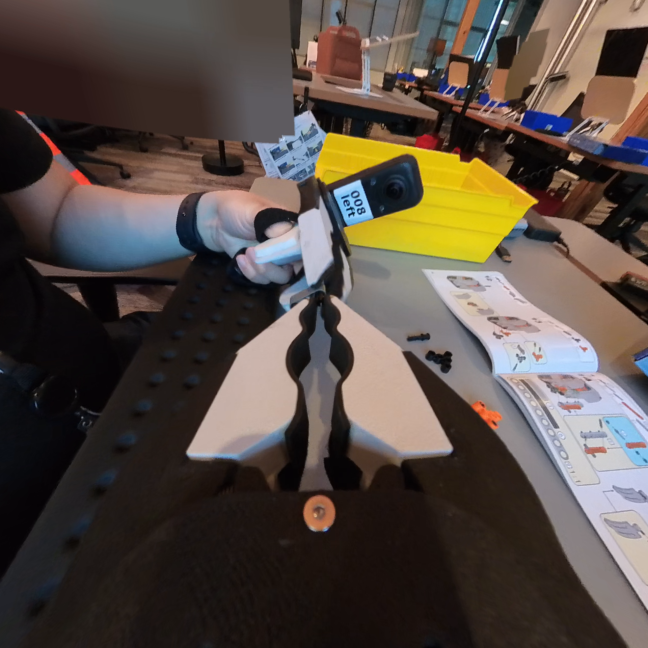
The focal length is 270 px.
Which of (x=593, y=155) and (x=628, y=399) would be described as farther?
(x=593, y=155)

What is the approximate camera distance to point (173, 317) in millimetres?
234

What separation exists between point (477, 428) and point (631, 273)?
2.023 ft

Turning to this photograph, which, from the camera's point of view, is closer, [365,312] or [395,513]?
[395,513]

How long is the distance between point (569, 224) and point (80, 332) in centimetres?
90.8

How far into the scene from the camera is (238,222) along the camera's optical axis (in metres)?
0.251

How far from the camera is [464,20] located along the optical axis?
4.844 metres

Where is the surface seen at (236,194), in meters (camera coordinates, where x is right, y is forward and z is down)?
(-0.085, 0.265, -0.126)

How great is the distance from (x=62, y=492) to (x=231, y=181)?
2.729 m

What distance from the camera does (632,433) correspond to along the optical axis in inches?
9.19

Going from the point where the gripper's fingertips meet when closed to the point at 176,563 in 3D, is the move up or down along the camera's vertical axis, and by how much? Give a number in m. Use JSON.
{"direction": "down", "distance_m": 0.052}

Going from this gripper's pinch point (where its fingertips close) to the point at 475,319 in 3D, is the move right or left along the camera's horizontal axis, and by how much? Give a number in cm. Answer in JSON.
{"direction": "right", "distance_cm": 17.6}

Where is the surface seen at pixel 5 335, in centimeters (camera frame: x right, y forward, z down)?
(-21.1, 18.0, 0.8)

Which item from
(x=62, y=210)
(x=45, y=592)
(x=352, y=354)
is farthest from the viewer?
(x=62, y=210)

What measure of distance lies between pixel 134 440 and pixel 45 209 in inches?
11.82

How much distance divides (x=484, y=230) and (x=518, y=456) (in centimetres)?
30.2

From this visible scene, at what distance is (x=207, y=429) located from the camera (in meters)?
0.070

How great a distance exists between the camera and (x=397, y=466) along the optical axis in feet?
0.199

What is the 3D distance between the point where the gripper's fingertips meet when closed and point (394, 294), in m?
0.209

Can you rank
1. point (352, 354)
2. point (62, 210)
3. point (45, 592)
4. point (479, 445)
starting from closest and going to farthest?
point (479, 445)
point (352, 354)
point (45, 592)
point (62, 210)

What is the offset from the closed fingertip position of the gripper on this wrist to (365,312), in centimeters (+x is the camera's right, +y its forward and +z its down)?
(4.9, 15.6, 0.0)

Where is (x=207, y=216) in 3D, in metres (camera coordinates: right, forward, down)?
(-0.117, 0.274, -0.109)

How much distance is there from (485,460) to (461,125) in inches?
161.48

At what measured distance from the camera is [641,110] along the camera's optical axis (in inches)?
89.85

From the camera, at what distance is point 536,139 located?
218.2 centimetres

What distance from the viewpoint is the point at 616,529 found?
18.2 centimetres

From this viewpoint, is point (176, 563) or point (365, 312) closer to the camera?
point (176, 563)
